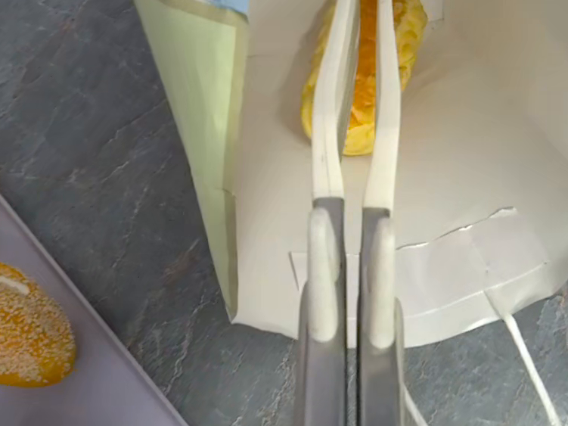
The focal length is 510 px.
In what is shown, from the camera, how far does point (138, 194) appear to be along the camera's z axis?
0.391 m

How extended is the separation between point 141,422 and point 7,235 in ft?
0.519

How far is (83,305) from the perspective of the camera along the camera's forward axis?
35.9 centimetres

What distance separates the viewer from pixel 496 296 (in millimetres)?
225

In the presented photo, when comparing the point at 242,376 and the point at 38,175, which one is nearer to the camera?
the point at 242,376

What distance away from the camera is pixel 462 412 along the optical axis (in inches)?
12.41

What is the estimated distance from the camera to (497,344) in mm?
329

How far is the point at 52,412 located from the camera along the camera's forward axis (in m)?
0.334

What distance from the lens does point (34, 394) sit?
34.0cm

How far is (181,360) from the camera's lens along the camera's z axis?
34.3 centimetres

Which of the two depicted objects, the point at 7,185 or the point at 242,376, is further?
the point at 7,185

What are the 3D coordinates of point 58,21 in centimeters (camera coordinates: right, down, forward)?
(-17.4, -13.6, 45.2)

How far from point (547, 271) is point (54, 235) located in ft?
1.064

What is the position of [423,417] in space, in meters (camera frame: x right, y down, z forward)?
(0.093, 0.126, 0.315)

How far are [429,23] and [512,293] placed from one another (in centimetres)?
21.3

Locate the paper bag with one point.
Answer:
(507,123)

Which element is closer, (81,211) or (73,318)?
(73,318)

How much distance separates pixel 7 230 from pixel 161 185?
10.9 centimetres
